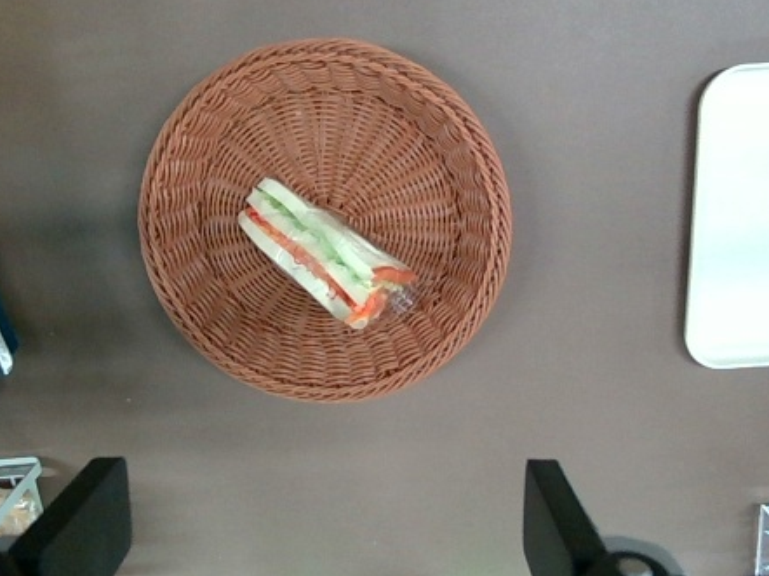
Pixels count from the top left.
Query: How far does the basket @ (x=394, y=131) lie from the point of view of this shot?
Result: 54.6 cm
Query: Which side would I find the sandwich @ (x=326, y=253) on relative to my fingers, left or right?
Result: left
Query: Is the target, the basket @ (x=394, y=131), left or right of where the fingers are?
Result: right
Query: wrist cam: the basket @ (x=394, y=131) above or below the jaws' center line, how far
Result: 8.5 cm up
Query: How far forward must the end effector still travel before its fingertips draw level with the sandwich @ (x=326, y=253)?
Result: 33.1 cm
